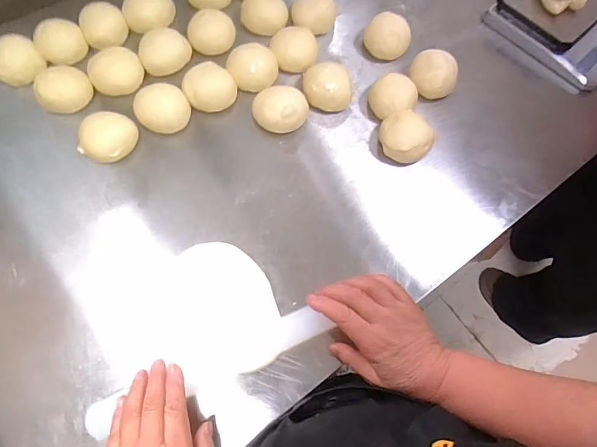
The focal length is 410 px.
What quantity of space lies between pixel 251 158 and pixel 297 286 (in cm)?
17.6

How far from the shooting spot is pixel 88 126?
48.1 centimetres

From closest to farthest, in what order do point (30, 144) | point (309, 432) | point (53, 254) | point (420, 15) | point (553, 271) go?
1. point (309, 432)
2. point (53, 254)
3. point (30, 144)
4. point (420, 15)
5. point (553, 271)

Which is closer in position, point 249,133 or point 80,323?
point 80,323

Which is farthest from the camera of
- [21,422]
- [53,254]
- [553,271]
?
[553,271]

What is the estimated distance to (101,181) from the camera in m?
0.49

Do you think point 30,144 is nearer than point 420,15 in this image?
Yes

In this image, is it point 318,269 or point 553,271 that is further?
point 553,271

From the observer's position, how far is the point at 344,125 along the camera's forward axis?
53.7cm

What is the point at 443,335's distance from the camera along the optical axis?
1.29m

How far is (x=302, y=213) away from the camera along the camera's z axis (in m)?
0.48

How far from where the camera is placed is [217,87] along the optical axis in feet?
1.69

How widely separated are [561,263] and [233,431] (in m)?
1.02

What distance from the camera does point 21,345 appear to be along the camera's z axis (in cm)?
41.0

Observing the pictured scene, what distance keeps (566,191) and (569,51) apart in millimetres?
605

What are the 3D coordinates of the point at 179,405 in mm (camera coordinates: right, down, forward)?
(-102, 157, 350)

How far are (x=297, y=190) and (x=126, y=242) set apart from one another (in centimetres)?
20.8

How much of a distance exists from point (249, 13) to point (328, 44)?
12.2 centimetres

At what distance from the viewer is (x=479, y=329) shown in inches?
53.27

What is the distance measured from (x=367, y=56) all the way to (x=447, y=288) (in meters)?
0.97

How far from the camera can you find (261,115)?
0.51 m

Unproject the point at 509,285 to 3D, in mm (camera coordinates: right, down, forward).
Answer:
(680, 200, 1308)

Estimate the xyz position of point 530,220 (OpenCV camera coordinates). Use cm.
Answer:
(76.7, -0.9, 134.1)
